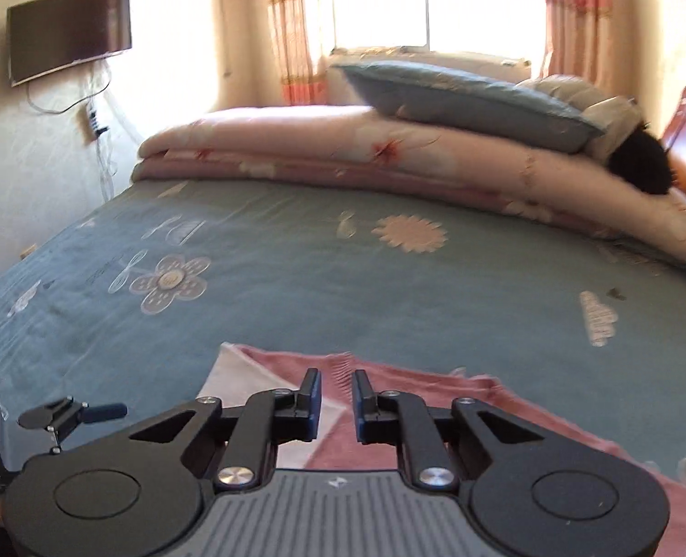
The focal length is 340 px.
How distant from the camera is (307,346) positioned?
17.38 inches

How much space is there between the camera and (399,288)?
0.534 meters

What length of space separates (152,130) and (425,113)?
1683mm

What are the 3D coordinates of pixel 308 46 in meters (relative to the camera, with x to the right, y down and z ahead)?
(-0.238, -1.662, 2.011)

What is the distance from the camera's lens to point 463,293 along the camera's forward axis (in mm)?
519

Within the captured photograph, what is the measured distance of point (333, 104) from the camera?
2.307 m

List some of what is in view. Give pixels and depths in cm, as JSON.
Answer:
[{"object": "rolled quilt", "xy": [394, 158], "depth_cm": 75.5}]

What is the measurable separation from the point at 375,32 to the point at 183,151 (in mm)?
1809

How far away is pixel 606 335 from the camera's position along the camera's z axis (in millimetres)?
417

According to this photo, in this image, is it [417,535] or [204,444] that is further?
[204,444]

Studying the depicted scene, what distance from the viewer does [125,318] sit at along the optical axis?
0.495 m

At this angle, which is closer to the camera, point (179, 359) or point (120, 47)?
point (179, 359)

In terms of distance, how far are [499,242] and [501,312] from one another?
225 millimetres

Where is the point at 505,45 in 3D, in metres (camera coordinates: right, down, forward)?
(1.062, -1.551, 1.659)

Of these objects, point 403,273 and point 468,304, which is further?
point 403,273

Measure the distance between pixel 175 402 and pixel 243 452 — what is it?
374 mm

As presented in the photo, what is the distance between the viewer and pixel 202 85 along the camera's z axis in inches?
76.18

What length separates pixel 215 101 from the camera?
6.851ft
